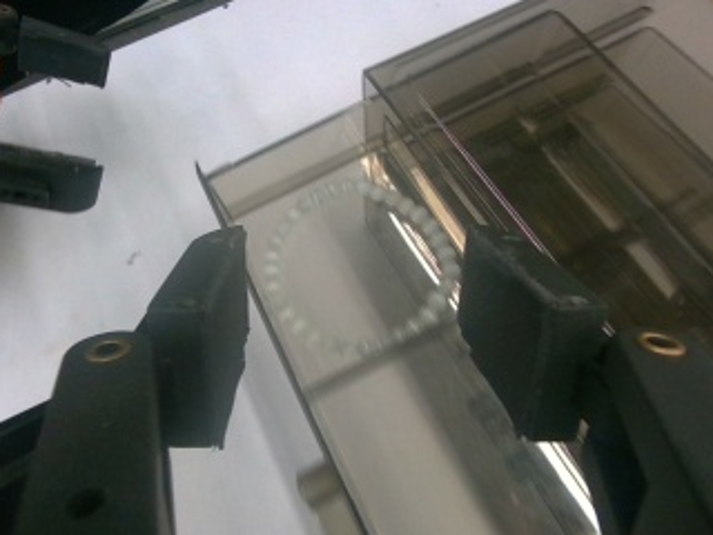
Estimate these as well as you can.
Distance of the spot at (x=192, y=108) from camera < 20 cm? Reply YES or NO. NO
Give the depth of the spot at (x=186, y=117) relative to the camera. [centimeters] 28.9 cm
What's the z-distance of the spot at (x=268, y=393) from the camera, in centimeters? 21.9 cm
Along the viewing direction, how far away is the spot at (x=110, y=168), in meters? 0.275 m
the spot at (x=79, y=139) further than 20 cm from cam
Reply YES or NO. YES
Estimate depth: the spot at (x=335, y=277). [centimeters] 24.1 cm
